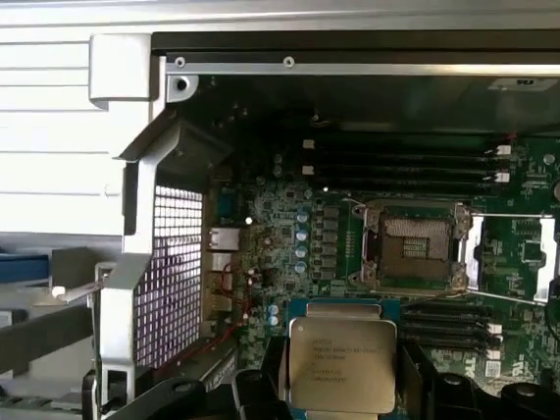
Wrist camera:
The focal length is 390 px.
If a cord tied at the lens exactly reached the cpu, would it be too short for the open metal-framed socket?
A) no B) yes
=> B
Trimming the picture strip by strip from its top, does the cpu survive longer than the open metal-framed socket?
A) yes B) no
=> A
